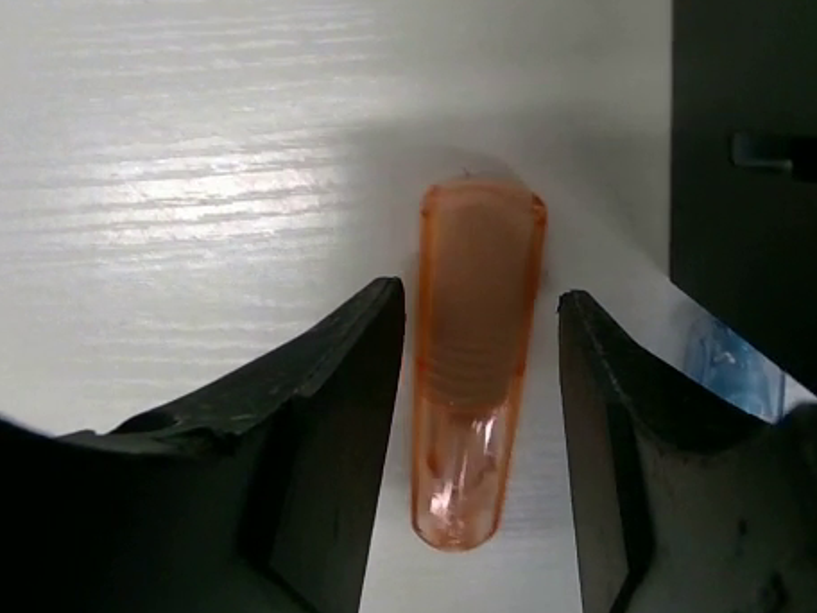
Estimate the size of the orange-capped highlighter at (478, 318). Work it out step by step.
Physical size ≈ 8.7 cm
Opposite edges: (468, 548), (485, 181)
Apparent size = √((485 - 468)² + (548 - 181)²) = 367 px
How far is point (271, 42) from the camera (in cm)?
15.0
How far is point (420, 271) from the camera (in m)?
0.159
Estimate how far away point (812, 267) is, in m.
0.096
